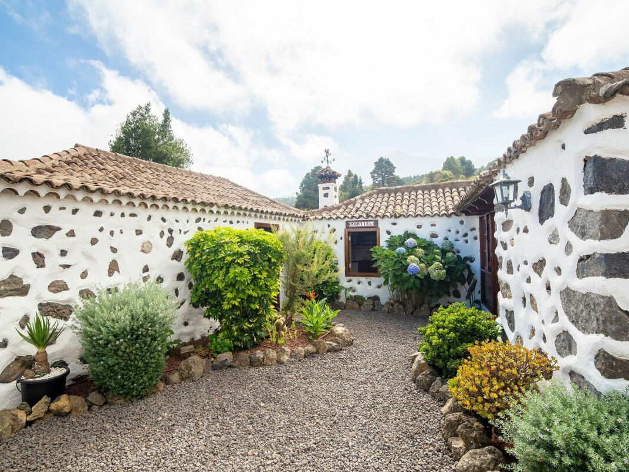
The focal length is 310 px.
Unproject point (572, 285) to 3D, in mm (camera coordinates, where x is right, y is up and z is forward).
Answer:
(1931, -364, 2347)

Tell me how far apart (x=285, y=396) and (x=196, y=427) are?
1.08 metres

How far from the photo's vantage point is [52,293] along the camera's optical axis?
13.1 ft

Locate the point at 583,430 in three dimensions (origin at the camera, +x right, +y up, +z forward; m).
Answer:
(1.46, -1.05, 1.72)

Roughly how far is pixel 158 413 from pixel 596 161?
4701 millimetres

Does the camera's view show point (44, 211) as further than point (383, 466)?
Yes

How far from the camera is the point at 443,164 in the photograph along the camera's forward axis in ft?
118

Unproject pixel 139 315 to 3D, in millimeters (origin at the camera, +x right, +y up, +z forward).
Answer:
(-2139, -967, 3872)

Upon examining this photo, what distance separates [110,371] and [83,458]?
0.99m

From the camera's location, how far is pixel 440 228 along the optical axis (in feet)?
27.8

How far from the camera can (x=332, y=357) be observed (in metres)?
5.26

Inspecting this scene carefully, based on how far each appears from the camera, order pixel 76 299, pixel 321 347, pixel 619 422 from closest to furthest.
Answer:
pixel 619 422 < pixel 76 299 < pixel 321 347

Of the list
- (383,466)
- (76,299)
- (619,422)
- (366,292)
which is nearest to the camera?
(619,422)

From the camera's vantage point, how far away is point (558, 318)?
2.62 metres

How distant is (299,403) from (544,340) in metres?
2.69

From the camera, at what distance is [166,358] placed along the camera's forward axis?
4954mm

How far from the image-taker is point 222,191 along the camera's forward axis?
8294 mm

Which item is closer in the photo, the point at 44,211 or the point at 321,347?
the point at 44,211

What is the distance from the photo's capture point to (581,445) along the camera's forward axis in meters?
1.69

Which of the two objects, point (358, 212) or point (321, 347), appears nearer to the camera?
point (321, 347)

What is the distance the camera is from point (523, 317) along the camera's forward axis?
3.52m

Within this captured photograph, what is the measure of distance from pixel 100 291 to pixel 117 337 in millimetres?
707

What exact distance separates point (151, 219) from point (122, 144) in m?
16.8
